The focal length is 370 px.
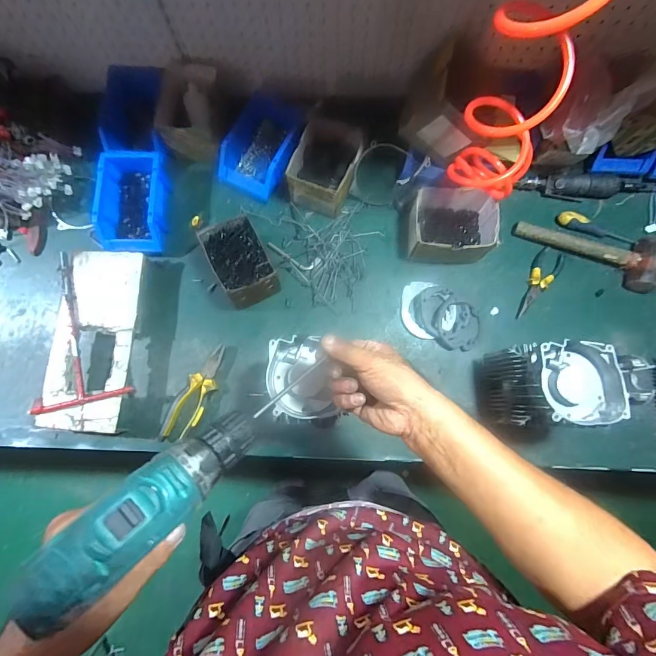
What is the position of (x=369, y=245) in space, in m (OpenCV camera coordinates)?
(0.083, -0.166, 0.755)

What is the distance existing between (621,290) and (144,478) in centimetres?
86.7

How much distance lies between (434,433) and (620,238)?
68.0 cm

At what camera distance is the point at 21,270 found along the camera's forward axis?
76.5cm

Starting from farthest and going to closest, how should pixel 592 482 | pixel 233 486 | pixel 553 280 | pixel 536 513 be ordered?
pixel 592 482 > pixel 233 486 > pixel 553 280 > pixel 536 513

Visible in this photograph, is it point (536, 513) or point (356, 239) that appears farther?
point (356, 239)

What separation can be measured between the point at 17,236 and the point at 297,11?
0.698 m

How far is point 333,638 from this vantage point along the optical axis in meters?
0.242

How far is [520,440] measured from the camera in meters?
0.662

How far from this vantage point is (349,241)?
2.467ft

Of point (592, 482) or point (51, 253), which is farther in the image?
point (592, 482)

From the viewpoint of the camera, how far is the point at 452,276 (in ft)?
2.418

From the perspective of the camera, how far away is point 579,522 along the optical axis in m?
0.314

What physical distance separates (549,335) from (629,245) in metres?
0.254

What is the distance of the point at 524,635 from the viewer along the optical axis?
207mm

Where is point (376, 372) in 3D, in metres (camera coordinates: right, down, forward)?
(0.051, 0.046, 0.390)

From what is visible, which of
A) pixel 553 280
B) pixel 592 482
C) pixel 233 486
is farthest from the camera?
pixel 592 482

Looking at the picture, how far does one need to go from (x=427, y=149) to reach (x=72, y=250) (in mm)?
734

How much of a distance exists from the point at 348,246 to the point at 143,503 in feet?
1.950

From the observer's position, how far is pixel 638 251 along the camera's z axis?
718 mm

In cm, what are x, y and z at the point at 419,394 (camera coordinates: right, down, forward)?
(9.2, 6.6, 37.3)

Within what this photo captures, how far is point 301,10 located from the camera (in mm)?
629

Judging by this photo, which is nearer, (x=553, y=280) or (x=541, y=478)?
(x=541, y=478)
